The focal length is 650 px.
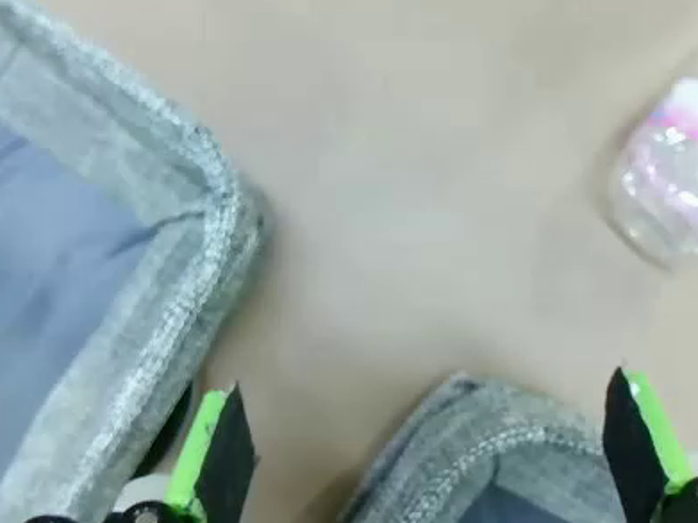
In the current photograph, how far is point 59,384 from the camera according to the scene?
0.235 m

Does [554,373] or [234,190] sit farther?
[554,373]

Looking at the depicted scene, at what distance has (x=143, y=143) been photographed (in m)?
0.231

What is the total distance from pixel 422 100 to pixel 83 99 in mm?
135

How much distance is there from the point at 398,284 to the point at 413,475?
0.084m

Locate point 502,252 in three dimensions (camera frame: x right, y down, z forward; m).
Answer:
(0.061, -0.003, 0.255)

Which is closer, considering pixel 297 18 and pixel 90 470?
pixel 90 470

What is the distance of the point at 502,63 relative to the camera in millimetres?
261

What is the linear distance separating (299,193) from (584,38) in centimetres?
14.3

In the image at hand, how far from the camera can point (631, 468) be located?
0.117 m

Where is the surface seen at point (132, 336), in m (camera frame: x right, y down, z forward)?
(-0.081, 0.029, 0.236)

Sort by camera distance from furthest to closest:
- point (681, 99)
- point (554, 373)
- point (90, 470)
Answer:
point (554, 373), point (681, 99), point (90, 470)

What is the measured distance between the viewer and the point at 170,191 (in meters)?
0.234

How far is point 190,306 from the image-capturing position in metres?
0.168

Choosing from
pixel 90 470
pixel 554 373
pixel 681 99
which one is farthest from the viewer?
pixel 554 373

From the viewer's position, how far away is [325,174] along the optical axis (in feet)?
0.832

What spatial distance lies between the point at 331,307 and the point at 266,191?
0.167 feet

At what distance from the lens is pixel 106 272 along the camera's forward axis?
0.786 feet

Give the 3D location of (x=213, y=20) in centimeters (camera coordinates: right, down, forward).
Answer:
(-5.7, -9.9, 25.6)

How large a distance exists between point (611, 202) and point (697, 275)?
0.175 ft

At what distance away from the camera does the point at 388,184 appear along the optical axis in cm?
25.5

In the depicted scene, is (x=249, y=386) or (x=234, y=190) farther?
(x=249, y=386)

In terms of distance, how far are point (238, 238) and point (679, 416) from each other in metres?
0.202
